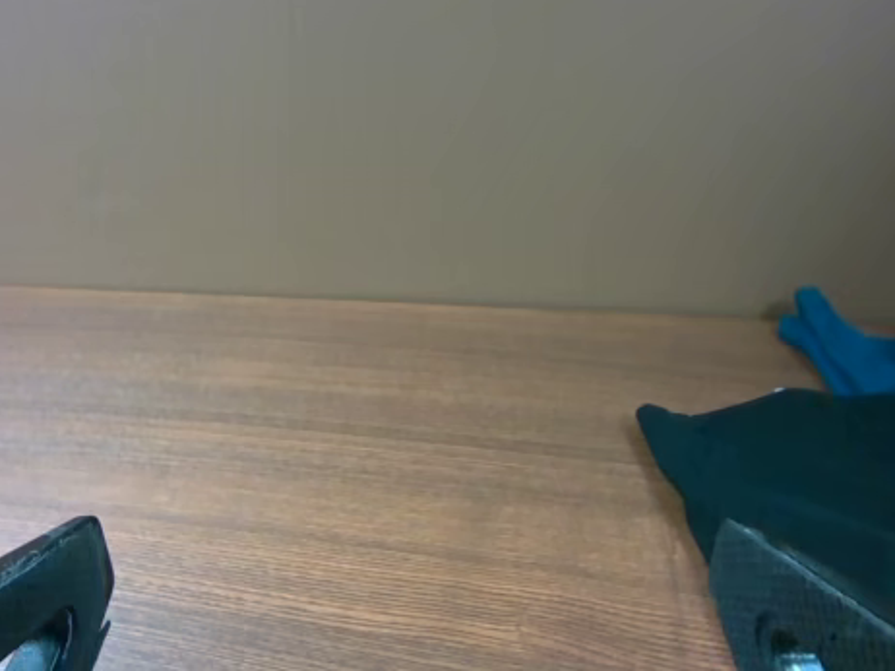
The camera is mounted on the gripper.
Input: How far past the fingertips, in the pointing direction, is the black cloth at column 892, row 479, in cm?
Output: About 22 cm.
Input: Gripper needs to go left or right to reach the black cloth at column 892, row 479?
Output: That's right.
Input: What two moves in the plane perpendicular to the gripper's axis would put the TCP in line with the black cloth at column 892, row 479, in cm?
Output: Go 27 cm to the right and 16 cm down.
